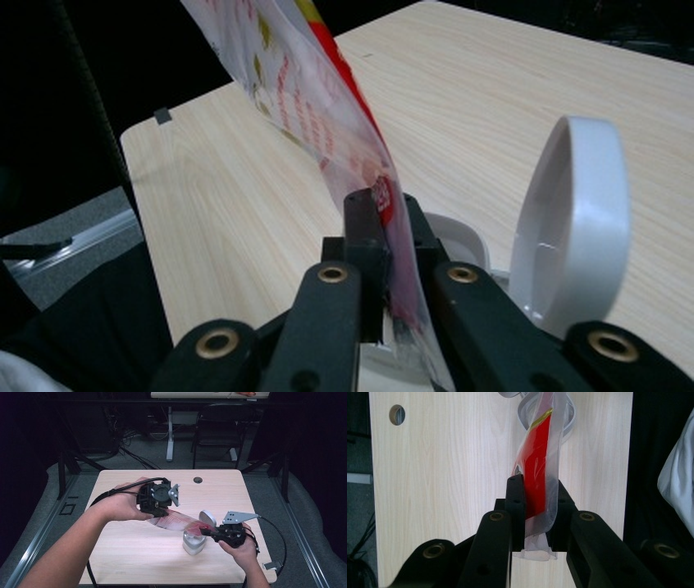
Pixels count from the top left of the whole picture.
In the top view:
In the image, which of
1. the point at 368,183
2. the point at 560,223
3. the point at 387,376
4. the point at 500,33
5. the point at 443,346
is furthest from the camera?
the point at 500,33

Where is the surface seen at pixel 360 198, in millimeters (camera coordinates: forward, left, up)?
(107, -5, 0)

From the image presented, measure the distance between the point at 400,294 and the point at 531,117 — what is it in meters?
0.372

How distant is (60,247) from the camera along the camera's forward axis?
4.104ft

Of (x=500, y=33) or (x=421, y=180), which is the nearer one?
(x=421, y=180)

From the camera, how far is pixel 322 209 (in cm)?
34.1

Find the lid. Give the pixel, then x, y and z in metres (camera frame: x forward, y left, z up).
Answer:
(572,221), at (0.083, -0.053, -0.006)

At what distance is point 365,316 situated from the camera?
82mm

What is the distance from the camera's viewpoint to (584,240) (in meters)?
0.081

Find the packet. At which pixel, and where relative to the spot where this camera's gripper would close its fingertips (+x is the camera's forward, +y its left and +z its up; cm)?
[328,105], offset (-0.3, 1.4, 3.6)

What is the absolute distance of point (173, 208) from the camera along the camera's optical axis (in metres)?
0.381

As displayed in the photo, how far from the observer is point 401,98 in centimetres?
44.8

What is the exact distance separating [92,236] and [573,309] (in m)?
1.539

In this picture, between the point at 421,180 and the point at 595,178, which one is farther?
the point at 421,180

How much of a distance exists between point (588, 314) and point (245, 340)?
81 mm

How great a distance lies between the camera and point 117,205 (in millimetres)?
1363

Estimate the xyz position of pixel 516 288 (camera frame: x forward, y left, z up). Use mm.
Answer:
(152, -73, -39)

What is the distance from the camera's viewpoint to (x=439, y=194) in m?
0.328

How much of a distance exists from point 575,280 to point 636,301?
21.2cm
